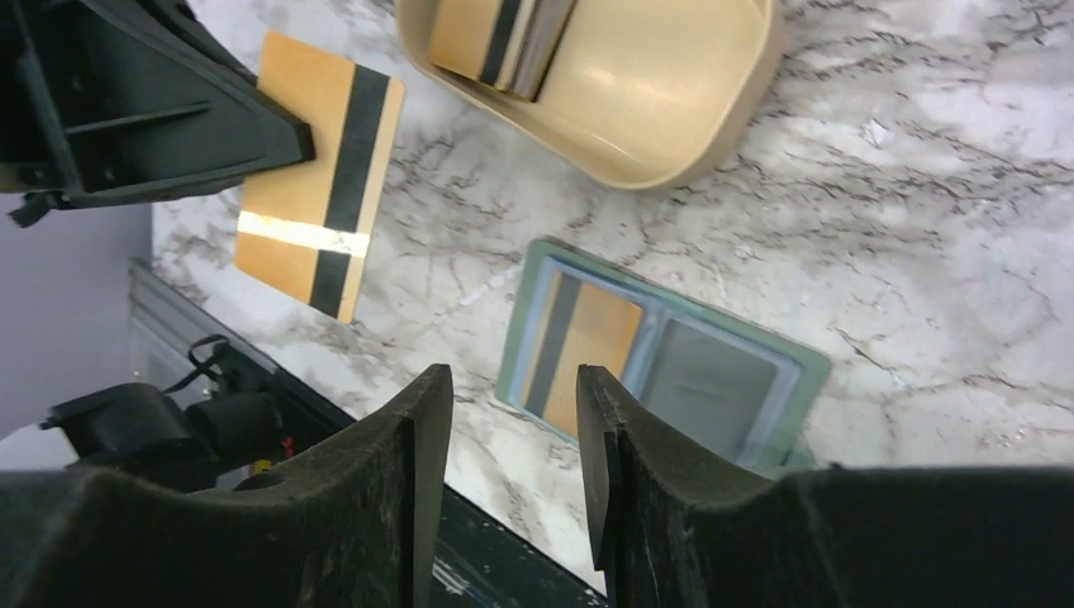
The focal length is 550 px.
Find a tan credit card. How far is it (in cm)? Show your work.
Location: (310, 202)
Edges: (282, 290), (337, 56)
Size in the image = √((337 − 282)² + (290 − 56)²) = 240 px
True size ≈ 8.2 cm
Depth = focal length × true size / size in the image = 550 × 8.2 / 240 = 18.8 cm
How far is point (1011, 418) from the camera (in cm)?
20.4
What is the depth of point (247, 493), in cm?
6.2
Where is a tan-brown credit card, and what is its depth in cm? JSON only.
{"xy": [587, 329], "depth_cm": 28.7}
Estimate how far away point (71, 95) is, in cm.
17.7
